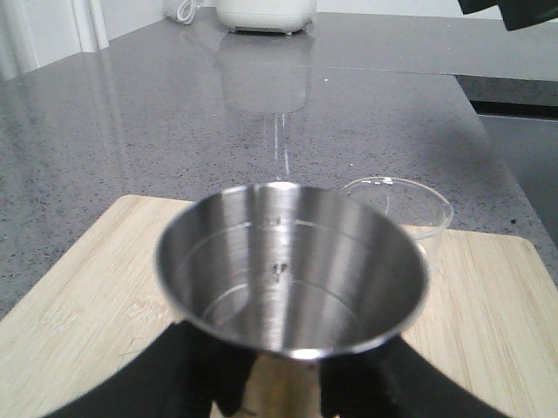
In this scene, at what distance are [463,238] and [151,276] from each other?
0.191 meters

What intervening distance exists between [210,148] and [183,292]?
32.6cm

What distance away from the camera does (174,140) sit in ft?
1.449

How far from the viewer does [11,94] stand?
1.820 ft

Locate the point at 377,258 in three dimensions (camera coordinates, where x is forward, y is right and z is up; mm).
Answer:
(116, 27, -18)

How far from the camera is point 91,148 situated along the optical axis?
422 millimetres

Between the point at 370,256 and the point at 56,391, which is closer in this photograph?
the point at 370,256

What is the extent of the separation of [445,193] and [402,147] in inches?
3.65

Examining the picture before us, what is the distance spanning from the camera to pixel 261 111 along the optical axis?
521mm

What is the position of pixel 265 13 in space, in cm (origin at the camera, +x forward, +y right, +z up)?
(88.1, -2.8, 36.3)

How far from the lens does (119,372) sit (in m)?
0.072

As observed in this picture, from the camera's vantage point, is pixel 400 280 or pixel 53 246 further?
pixel 53 246

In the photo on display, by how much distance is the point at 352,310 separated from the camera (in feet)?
0.413

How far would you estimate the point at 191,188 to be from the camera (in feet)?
1.176

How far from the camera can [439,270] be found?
9.70 inches

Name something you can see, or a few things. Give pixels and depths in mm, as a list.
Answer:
- white appliance (266, 13): 880 mm
- jigger (279, 292): 137 mm

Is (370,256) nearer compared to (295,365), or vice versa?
(295,365)

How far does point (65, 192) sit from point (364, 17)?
0.990 m
